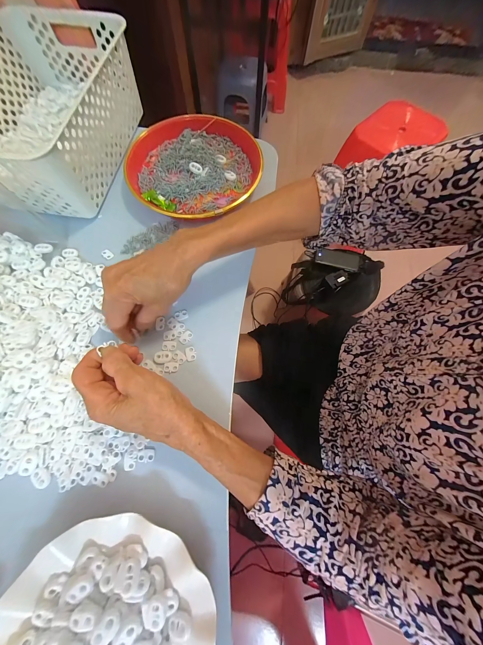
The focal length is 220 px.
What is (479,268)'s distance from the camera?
0.210 metres

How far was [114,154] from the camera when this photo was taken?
0.381m

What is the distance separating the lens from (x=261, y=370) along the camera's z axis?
1.441ft

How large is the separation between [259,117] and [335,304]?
1.749 m

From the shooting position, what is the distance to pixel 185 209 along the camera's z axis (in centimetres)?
36.5

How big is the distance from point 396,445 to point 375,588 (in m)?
0.116

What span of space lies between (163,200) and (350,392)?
1.369 ft

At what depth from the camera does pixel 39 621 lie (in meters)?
0.186

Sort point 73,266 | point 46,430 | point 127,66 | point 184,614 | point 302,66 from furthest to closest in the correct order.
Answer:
1. point 302,66
2. point 127,66
3. point 73,266
4. point 46,430
5. point 184,614

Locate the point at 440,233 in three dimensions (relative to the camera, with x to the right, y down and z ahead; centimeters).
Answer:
(21.4, -9.6, 24.2)

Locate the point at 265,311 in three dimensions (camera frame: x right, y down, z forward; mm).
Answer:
(115, -54, 1072)

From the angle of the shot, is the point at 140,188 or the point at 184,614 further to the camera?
the point at 140,188

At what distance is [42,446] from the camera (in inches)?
9.65

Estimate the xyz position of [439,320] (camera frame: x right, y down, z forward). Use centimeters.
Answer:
(20.2, -0.2, 22.9)

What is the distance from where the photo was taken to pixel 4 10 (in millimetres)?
348

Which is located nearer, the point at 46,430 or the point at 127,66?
the point at 46,430

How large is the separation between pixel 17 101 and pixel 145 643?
735mm

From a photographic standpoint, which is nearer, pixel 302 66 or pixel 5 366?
pixel 5 366

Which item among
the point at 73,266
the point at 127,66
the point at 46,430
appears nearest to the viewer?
the point at 46,430

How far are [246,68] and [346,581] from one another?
7.527 feet

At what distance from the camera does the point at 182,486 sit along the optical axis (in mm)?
239

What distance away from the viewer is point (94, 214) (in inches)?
14.15

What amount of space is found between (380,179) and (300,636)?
1314mm
